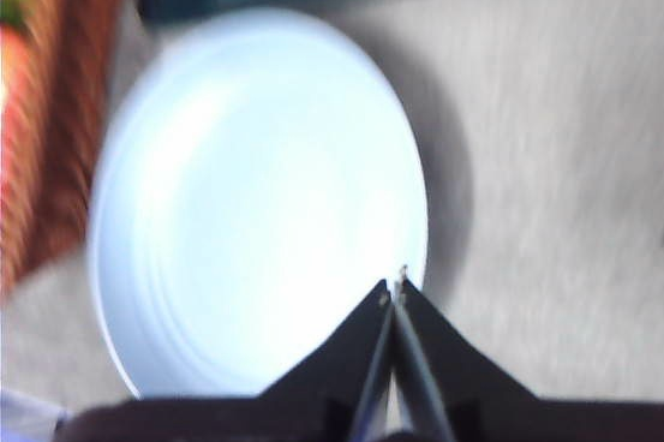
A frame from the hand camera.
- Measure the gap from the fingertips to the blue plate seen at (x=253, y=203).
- about 0.169 m
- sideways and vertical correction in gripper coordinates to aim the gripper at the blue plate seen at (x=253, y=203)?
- 0.071 m left; 0.034 m down
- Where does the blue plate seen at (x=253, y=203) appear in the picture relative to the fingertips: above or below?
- above
